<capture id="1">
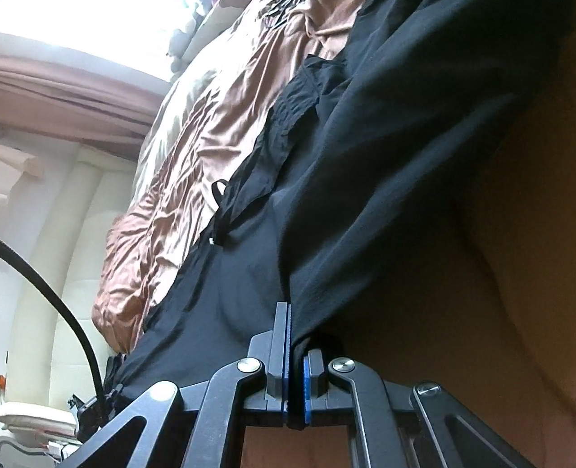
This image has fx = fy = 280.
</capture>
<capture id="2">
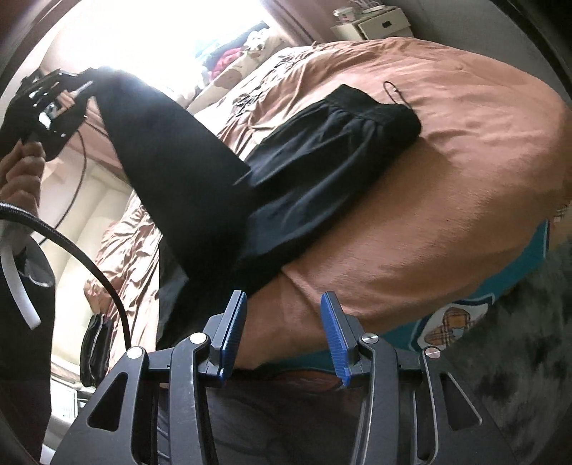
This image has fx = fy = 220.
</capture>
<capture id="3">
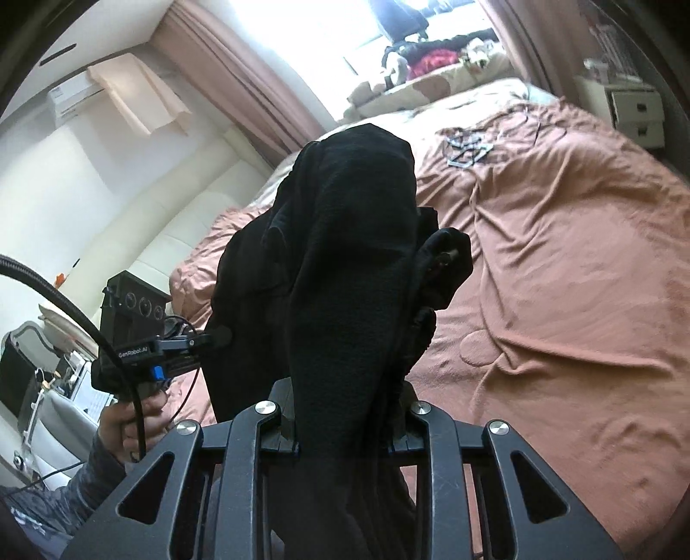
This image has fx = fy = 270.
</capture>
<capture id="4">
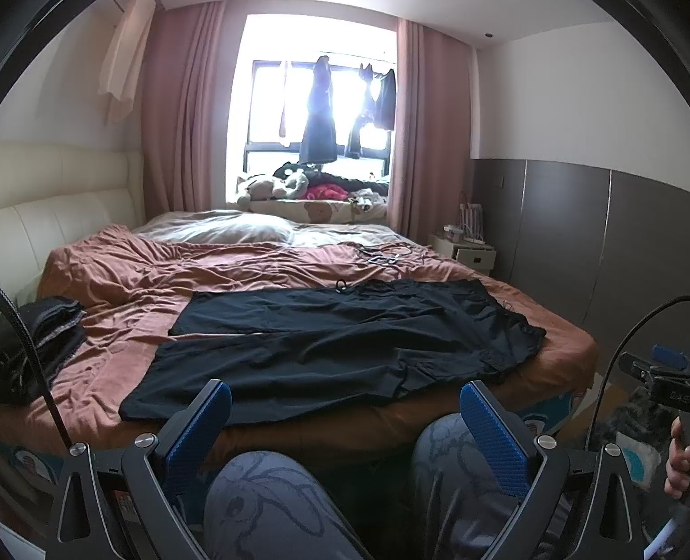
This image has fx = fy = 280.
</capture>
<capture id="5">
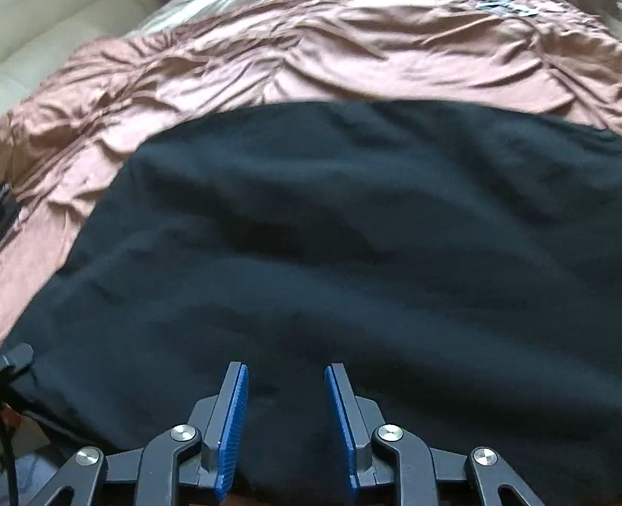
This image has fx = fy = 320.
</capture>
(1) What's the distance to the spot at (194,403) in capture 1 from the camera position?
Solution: The camera is separated from the spot at (194,403) in capture 1 by 0.065 metres.
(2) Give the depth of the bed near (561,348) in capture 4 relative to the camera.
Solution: The estimated depth of the bed near (561,348) in capture 4 from the camera is 0.476 metres.
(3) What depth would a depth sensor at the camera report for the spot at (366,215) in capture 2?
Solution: The depth of the spot at (366,215) in capture 2 is 0.192 metres.
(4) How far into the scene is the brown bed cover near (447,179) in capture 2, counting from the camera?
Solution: The brown bed cover near (447,179) in capture 2 lies at roughly 0.152 metres from the camera.
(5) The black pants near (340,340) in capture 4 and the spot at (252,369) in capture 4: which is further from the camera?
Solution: Out of the black pants near (340,340) in capture 4 and the spot at (252,369) in capture 4, the one further from the camera is the black pants near (340,340) in capture 4.
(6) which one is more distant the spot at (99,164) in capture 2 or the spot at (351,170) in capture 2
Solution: Of the spot at (99,164) in capture 2 and the spot at (351,170) in capture 2, the camera is farther from the spot at (99,164) in capture 2.
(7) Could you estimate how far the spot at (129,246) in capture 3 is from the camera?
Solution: Looking through the camera, the spot at (129,246) in capture 3 is about 1.163 metres away.
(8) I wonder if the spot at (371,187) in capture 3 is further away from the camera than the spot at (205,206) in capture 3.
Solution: No
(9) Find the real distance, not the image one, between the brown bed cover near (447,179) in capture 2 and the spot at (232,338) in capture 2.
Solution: A straight line from the brown bed cover near (447,179) in capture 2 to the spot at (232,338) in capture 2 would be 0.202 metres long.
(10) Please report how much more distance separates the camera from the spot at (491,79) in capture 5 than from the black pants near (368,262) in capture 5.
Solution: The extra depth of the spot at (491,79) in capture 5 over the black pants near (368,262) in capture 5 is 0.101 metres.
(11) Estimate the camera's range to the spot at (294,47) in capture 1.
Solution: The z-distance from the camera to the spot at (294,47) in capture 1 is 0.365 metres.
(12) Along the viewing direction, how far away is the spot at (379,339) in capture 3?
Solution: The spot at (379,339) in capture 3 has a depth from the camera of 0.078 metres.
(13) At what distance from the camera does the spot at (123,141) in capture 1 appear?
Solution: Relative to the camera, the spot at (123,141) in capture 1 sits at a depth of 1.504 metres.
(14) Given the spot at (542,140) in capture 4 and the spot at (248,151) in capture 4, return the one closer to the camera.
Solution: The spot at (542,140) in capture 4 and the spot at (248,151) in capture 4 differ in depth, and the closer of them is the spot at (542,140) in capture 4.
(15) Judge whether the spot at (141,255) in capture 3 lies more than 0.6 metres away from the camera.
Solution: Yes
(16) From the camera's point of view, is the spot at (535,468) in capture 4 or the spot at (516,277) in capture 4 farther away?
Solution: Ranking the spot at (516,277) in capture 4 and the spot at (535,468) in capture 4 by depth, the farther comes out as the spot at (516,277) in capture 4.
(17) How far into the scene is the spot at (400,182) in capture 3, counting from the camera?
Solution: Measured from the camera, the spot at (400,182) in capture 3 is 0.090 metres away.
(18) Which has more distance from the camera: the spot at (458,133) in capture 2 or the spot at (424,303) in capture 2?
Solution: Checking the spot at (424,303) in capture 2 against the spot at (458,133) in capture 2, the farther from the camera turns out to be the spot at (458,133) in capture 2.
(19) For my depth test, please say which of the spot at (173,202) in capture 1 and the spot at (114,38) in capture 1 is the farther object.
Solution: Between the spot at (173,202) in capture 1 and the spot at (114,38) in capture 1, the greater distance from the camera belongs to the spot at (114,38) in capture 1.
